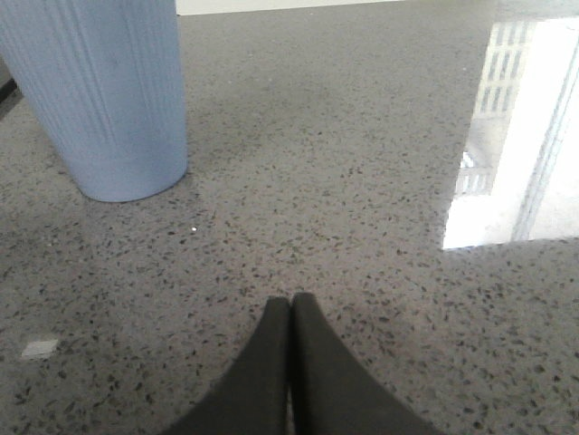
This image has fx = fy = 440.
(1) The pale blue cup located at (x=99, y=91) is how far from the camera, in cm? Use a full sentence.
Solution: Looking through the camera, the pale blue cup located at (x=99, y=91) is about 17.8 cm away.
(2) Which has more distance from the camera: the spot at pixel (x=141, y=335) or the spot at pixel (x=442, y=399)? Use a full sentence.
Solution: Measured from the camera, the farther of the spot at pixel (x=442, y=399) and the spot at pixel (x=141, y=335) is the spot at pixel (x=141, y=335).
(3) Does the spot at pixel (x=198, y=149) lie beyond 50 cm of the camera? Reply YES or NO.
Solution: NO.
